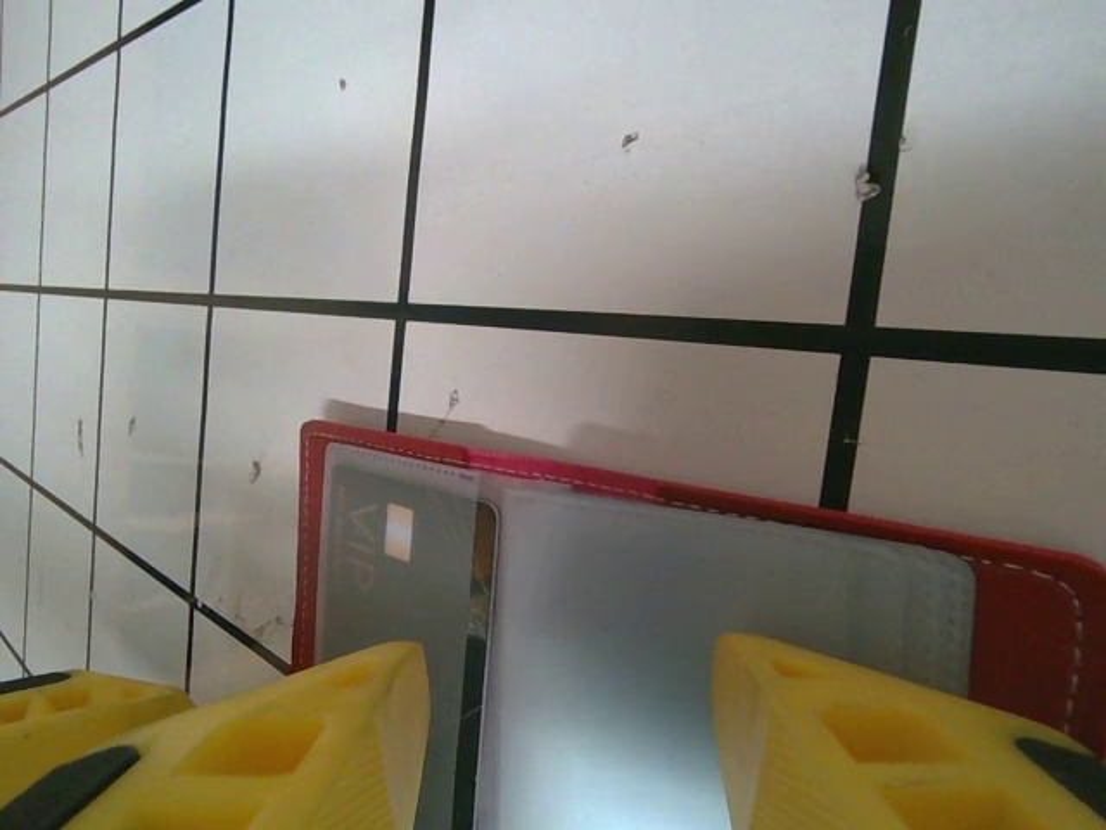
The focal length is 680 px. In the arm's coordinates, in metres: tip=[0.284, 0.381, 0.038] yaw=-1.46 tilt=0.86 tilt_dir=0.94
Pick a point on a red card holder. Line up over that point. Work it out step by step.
Red card holder: at (1039, 635)
Where the gripper would land: (648, 645)
Error right in the picture: about 0.051 m
Error up in the picture: about 0.007 m
Picture right, in the arm's axes = (cos(yaw), sin(yaw)) = (cos(-1.46), sin(-1.46)) = (0.111, -0.994)
Picture up, in the arm's axes = (-sin(yaw), cos(yaw)) = (0.994, 0.111)
Move = error right * picture right + error up * picture up = 0.051 * (0.111, -0.994) + 0.007 * (0.994, 0.111) = (0.013, -0.050) m
Target = tip + move = (0.284, 0.381) + (0.013, -0.050) = (0.297, 0.331) m
Length of the move = sqrt(0.013^2 + (-0.050)^2) = 0.052 m
Lined up already (within 0.02 m)? 0.052 >= 0.02, so no
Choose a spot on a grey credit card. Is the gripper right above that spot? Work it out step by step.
Grey credit card: at (398, 535)
Where the gripper would land: (648, 645)
Error right in the picture: about -0.061 m
Error up in the picture: about 0.015 m
Picture right, in the arm's axes = (cos(yaw), sin(yaw)) = (cos(-1.46), sin(-1.46)) = (0.111, -0.994)
Picture up, in the arm's axes = (-sin(yaw), cos(yaw)) = (0.994, 0.111)
Move = error right * picture right + error up * picture up = -0.061 * (0.111, -0.994) + 0.015 * (0.994, 0.111) = (0.008, 0.062) m
Target = tip + move = (0.284, 0.381) + (0.008, 0.062) = (0.292, 0.443) m
Length of the move = sqrt(0.008^2 + 0.062^2) = 0.063 m
Lined up (within 0.02 m)? 0.063 >= 0.02, so no
